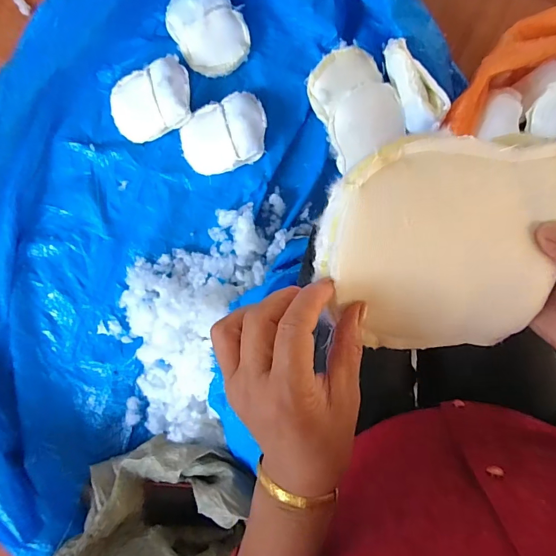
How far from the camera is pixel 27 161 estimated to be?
2.770 ft

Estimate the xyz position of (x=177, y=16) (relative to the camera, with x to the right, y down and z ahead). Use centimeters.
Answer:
(-20.3, -53.1, 79.1)

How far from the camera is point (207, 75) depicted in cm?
82.2

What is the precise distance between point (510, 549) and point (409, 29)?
0.783 m

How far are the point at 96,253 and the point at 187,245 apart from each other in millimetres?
205

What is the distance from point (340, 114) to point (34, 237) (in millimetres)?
705

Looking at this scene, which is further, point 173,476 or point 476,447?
point 173,476

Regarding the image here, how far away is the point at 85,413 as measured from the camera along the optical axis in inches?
34.02

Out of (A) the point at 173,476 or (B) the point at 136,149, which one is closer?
(A) the point at 173,476

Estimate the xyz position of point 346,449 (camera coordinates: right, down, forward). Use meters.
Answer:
(0.041, 0.102, 0.234)

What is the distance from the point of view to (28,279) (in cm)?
86.7

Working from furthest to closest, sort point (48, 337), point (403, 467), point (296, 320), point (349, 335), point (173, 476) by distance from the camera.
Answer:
1. point (48, 337)
2. point (173, 476)
3. point (403, 467)
4. point (349, 335)
5. point (296, 320)

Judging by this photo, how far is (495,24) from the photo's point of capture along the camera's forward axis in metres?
0.799

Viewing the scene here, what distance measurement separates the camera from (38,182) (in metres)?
0.864

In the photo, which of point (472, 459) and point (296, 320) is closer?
point (296, 320)

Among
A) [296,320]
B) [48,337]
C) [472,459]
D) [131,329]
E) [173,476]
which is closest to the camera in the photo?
[296,320]

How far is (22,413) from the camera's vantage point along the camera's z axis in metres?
0.847

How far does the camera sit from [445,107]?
2.218ft

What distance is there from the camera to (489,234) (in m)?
0.238

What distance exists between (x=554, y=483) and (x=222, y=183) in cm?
73.3

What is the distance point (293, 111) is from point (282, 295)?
0.690m

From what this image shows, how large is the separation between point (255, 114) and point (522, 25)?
1.725ft

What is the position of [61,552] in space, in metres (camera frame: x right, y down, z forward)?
(-0.389, 0.492, 0.701)
